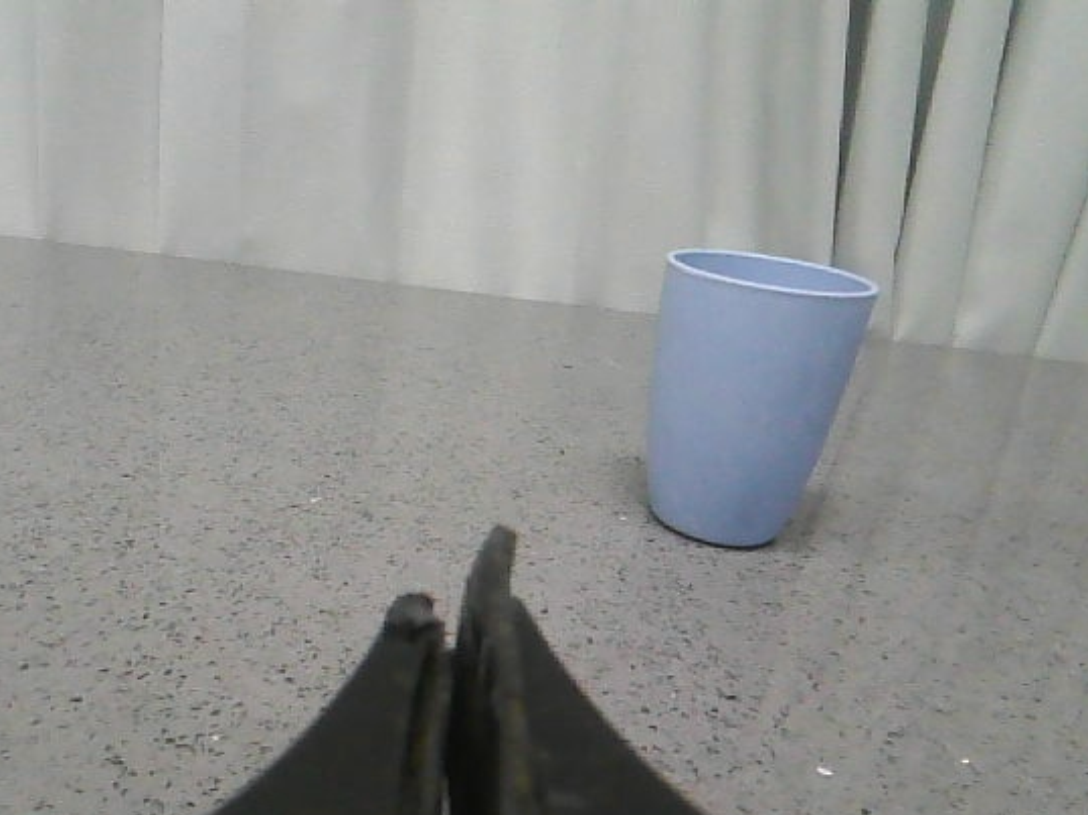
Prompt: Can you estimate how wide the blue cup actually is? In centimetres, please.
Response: 6.9 cm

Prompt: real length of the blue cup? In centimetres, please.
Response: 12.2 cm

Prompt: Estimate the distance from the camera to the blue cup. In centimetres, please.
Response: 36.0 cm

